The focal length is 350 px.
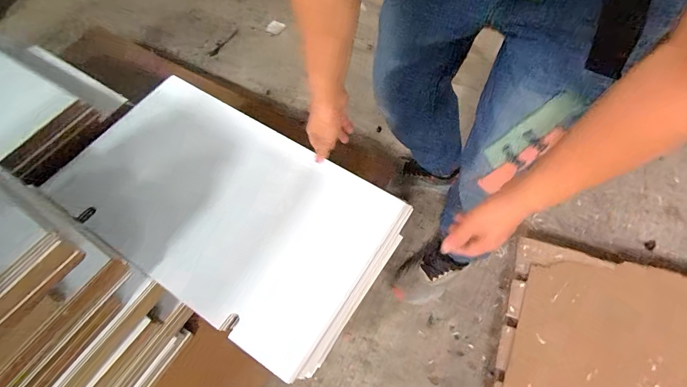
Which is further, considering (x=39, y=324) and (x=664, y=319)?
(x=664, y=319)

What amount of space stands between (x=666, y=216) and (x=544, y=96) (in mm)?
894

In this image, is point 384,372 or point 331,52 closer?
point 331,52

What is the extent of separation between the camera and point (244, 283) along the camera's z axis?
0.602 metres

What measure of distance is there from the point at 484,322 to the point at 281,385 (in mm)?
511

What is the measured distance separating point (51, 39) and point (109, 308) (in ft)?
3.529

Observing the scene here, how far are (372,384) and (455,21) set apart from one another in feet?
2.537

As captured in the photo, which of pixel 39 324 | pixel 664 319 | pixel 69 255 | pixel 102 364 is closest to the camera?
pixel 69 255

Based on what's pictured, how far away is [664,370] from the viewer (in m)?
0.677

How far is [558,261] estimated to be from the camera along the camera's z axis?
0.807 m

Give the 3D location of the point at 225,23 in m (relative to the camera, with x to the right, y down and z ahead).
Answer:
(-0.485, -0.705, 1.519)

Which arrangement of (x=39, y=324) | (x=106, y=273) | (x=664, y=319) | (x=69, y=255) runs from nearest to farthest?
(x=69, y=255) → (x=39, y=324) → (x=106, y=273) → (x=664, y=319)

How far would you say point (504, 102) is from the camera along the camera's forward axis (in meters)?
0.471

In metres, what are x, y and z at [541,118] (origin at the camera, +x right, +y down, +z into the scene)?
(0.259, -0.097, 0.444)

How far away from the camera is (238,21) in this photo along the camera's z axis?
1.549m

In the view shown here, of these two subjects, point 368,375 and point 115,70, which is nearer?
point 368,375

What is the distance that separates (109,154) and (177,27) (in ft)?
3.214

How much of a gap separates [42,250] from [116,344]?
0.972 ft

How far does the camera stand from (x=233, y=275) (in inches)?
23.83

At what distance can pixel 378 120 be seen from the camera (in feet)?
3.818

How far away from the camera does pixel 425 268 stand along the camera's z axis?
0.863 m

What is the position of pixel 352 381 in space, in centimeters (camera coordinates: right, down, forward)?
(2.4, 44.2, 83.2)

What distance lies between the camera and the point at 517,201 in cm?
37.8
